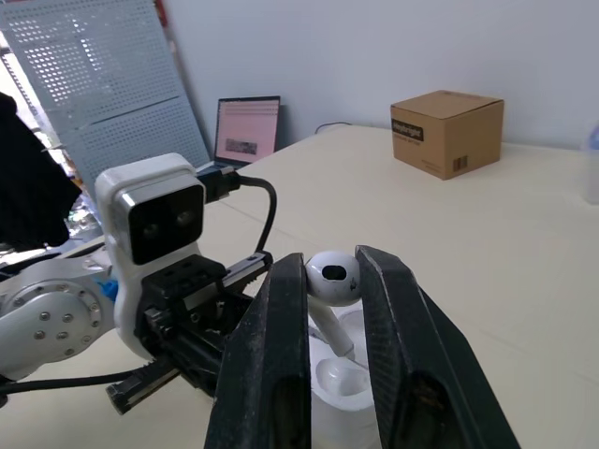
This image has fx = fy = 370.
Query: How far does the camera sit from the white earbud at pixel (331, 278)? No need to be exact. Reply in plain English.
Result: In camera coordinates, the white earbud at pixel (331, 278) has a depth of 95 millimetres.
Query: Tell me the distance from the viewpoint to the spot at pixel (120, 286). No need to be exact. Reply in plain English.
Result: The spot at pixel (120, 286) is at a depth of 195 millimetres.
Query: What's the depth of the spot at pixel (114, 183) in this frame? No need to be exact. Reply in plain English.
Result: The spot at pixel (114, 183) has a depth from the camera of 164 millimetres.
Query: I need the actual distance from the spot at pixel (93, 53) to the white earbud at pixel (331, 278), not the on-screen one. No need to be exact. Reply in plain English.
Result: The vector from the spot at pixel (93, 53) to the white earbud at pixel (331, 278) has a length of 1443 millimetres.
Query: Please identify which of the spot at pixel (83, 72) and the spot at pixel (272, 305) is nearest the camera. Reply in plain English.
Result: Of the spot at pixel (83, 72) and the spot at pixel (272, 305), the lower depth value goes to the spot at pixel (272, 305).
Query: Work out how far the spot at pixel (272, 305) is from the spot at pixel (83, 72). No need to be exact. Reply in plain English.
Result: As the crow flies, the spot at pixel (272, 305) to the spot at pixel (83, 72) is 1455 millimetres.
Query: Can you measure the spot at pixel (120, 286) to the spot at pixel (259, 107)? No need to be exact. Reply in plain English.
Result: The 3D distance between the spot at pixel (120, 286) and the spot at pixel (259, 107) comes to 935 millimetres.
